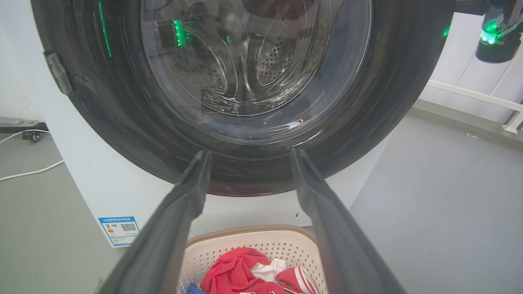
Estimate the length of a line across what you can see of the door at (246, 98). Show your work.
Actual size ≈ 48.0 cm
Edge pixels: (68, 98), (416, 98)
Size in the image = 416 − 68 = 348 px
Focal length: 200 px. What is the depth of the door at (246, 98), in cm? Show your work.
Distance = focal length × actual size / size in the image = 200 × 48.0 / 348 = 27.6 cm
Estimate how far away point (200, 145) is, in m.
0.320
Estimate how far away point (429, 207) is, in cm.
72.2
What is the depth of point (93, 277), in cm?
43.1
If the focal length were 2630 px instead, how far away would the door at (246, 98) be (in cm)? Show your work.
Distance = focal length × actual size / size in the image = 2630 × 48.0 / 348 = 362.8 cm
